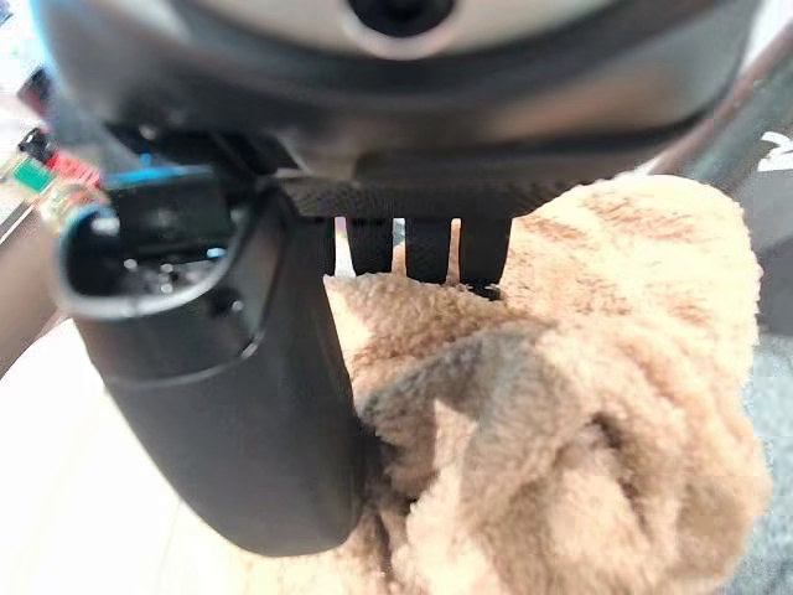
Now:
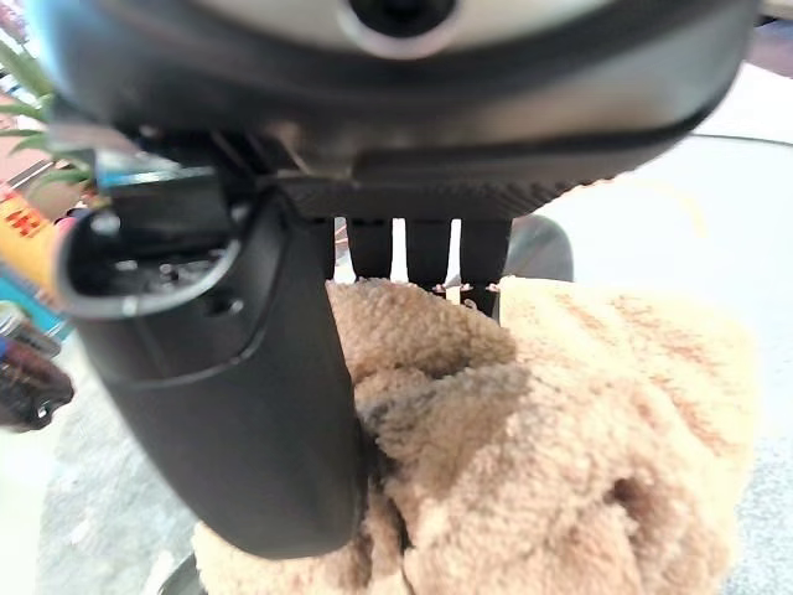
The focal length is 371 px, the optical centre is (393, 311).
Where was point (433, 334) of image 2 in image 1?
moved
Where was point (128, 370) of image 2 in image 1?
on the gripper
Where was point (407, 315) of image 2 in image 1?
moved
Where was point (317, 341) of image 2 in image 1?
on the gripper
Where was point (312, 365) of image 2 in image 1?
on the gripper
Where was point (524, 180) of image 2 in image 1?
on the gripper
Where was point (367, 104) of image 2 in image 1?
on the gripper
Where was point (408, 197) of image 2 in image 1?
on the gripper
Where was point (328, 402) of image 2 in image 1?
on the gripper
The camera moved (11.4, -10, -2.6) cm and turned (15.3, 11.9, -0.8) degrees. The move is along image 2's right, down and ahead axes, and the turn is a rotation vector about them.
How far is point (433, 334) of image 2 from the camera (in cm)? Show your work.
In image 1: it moved, so can't triangulate
Estimated depth ≈ 9.4 cm
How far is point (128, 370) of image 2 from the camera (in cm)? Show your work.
In image 1: it moves with the camera, so can't triangulate
Estimated depth ≈ 5.0 cm
